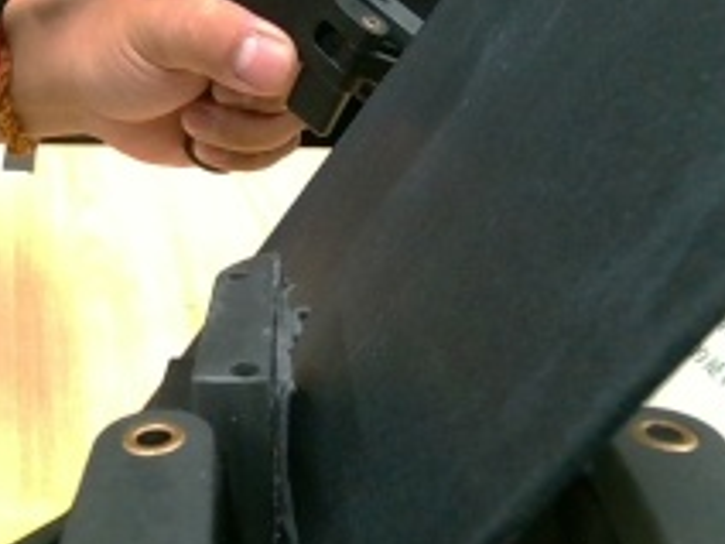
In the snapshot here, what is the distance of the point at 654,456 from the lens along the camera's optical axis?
0.070 m

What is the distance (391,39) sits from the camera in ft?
0.658

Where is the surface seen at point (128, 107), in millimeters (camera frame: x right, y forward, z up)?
(-83, 255, 58)

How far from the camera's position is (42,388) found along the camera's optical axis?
350 millimetres

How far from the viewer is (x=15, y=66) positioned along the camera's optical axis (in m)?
0.271

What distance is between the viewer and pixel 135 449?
6.7cm

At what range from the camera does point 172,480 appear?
63 mm

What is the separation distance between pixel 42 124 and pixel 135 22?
0.079 metres

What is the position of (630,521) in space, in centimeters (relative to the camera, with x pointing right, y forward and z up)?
(2.2, 6.4, -2.1)

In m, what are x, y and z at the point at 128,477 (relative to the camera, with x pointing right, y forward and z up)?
(-0.020, 0.063, -0.018)

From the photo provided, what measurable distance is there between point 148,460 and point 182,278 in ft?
1.261

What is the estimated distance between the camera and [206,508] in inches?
2.35

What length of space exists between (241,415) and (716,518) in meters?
0.042

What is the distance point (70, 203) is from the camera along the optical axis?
46.9cm

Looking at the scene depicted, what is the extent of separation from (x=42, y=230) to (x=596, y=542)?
0.434 meters

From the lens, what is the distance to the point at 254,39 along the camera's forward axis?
213 mm
